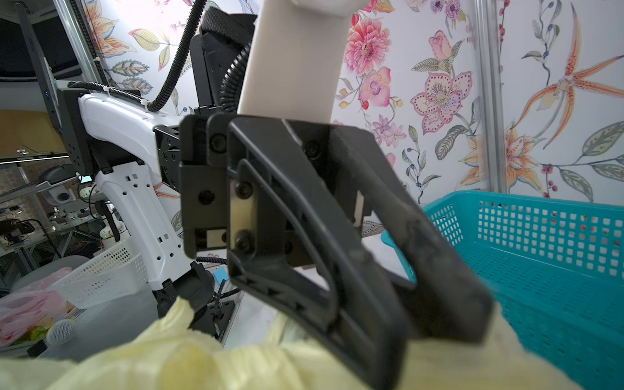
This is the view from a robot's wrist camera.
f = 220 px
Question: What is the depth value of the point at (328, 162)? Reply in plain English.
Answer: About 10.1 cm from the camera.

Question: Tell me the distance between the point at (138, 199) and the point at (328, 162). Reply in plain English.
Answer: About 37.0 cm.

Question: How far back from the lens is the point at (552, 166)? Reply in plain English.
Answer: 52.0 cm, roughly.

Question: From the point at (202, 32), how far is the point at (449, 204)? Reply in plain English.
Answer: ~53.8 cm

Question: Given the point at (120, 255) and the point at (202, 32), return the one farther from the camera. Reply in plain English.
Answer: It would be the point at (120, 255).

Question: Estimate how far from the lens the point at (449, 204) is. Reply in plain English.
Answer: About 50.5 cm.

Question: The point at (138, 199) closer than 20 cm to the lens? (Y/N)
Answer: N.

